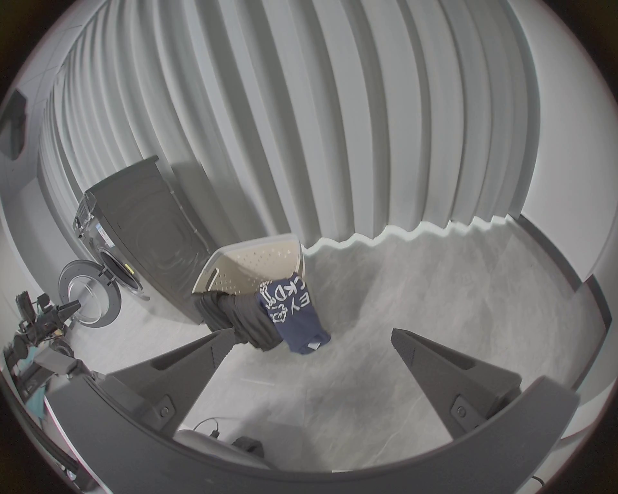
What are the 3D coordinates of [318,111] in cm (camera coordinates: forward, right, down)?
(58.1, 3.3, -56.3)

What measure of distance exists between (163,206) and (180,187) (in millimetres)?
240

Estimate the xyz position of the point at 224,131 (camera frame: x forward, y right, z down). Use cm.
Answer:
(67.0, -42.4, -57.2)

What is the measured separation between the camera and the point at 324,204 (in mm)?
897

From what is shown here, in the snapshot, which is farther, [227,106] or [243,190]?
[243,190]

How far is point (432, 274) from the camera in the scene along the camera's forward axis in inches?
28.10

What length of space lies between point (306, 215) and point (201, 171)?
682 mm

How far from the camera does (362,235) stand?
103.7cm

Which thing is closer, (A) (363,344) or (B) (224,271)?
(A) (363,344)

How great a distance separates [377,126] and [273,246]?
0.687 meters

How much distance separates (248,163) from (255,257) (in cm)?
45.6

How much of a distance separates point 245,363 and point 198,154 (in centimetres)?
101.7

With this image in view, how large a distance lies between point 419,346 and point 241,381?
0.755m

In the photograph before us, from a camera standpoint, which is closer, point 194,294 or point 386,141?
point 194,294

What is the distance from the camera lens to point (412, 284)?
27.90 inches

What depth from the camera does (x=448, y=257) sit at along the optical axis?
76.0cm

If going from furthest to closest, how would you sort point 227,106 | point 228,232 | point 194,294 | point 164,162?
point 228,232 → point 164,162 → point 227,106 → point 194,294

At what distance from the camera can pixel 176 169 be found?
74.2cm

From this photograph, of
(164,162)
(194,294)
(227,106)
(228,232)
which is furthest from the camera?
(228,232)

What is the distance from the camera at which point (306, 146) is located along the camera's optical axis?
72.9 centimetres

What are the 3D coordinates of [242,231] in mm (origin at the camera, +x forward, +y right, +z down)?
(1017, -431, -96)

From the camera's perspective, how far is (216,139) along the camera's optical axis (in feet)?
2.319

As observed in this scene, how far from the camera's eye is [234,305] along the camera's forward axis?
17.39 inches
